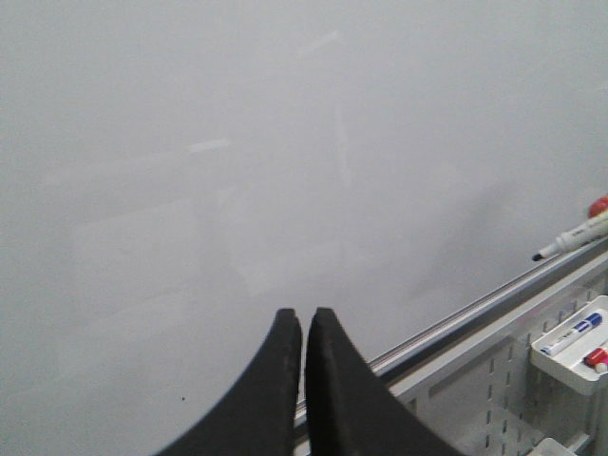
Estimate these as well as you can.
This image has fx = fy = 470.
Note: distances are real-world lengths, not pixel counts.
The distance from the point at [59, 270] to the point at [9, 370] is 63 mm.
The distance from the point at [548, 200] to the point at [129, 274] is 477 mm.
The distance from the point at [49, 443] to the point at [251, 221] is 183 mm.
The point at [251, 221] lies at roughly 328 mm from the camera.
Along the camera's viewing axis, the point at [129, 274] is 289 mm out.
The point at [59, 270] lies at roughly 266 mm from the camera.
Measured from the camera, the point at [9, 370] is 265 mm away.
